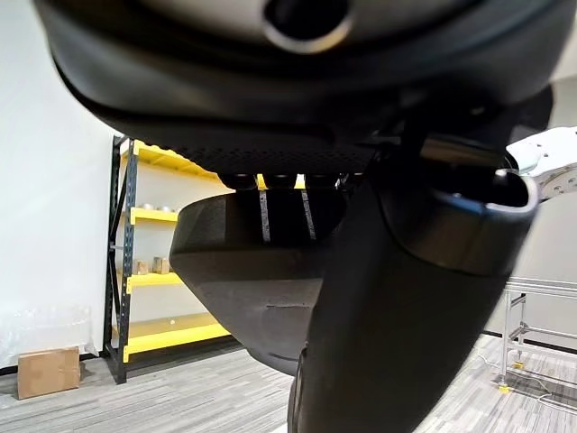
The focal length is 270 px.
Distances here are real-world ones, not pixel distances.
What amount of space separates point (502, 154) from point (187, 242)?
0.127 m

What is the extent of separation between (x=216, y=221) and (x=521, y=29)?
118 millimetres

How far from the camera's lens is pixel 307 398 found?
9.9cm

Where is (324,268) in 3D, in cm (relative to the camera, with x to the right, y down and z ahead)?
(1.0, 1.8, 12.1)

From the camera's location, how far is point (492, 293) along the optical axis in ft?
0.223

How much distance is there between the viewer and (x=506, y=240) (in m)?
0.061

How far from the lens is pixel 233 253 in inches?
4.91

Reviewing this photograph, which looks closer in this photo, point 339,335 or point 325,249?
point 339,335

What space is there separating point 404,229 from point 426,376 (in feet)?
0.148

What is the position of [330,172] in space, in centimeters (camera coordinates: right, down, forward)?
(1.0, -1.8, 9.2)

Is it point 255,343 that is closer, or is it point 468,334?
point 468,334

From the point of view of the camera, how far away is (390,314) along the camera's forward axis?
7.0 centimetres

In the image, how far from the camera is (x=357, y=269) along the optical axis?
0.242ft

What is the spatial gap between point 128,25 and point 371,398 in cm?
10.4

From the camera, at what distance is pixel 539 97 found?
0.062m

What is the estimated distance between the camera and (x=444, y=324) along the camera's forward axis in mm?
70

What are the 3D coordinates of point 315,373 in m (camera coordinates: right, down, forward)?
(0.005, 0.050, 0.094)

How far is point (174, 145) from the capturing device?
7.1 cm

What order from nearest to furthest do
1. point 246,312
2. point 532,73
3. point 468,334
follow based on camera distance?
1. point 532,73
2. point 468,334
3. point 246,312

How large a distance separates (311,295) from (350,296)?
0.060 metres

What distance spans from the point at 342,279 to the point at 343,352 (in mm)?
22

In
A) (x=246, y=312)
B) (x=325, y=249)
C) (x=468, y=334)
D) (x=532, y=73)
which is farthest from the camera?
(x=246, y=312)

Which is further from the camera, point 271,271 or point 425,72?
point 271,271
